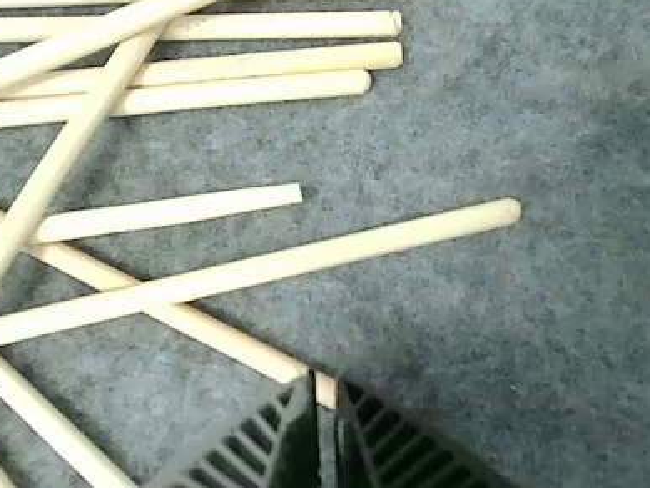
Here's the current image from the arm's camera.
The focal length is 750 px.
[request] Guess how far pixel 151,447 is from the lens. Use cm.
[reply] Approximately 15.9 cm.
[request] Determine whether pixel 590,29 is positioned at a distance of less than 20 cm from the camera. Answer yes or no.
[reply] Yes.
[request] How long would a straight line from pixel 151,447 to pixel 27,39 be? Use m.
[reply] Approximately 0.099 m.
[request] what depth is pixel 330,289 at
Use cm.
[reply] Approximately 16.2 cm.
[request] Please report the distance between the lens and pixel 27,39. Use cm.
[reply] Approximately 18.8 cm.
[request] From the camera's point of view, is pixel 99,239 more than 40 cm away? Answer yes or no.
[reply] No.
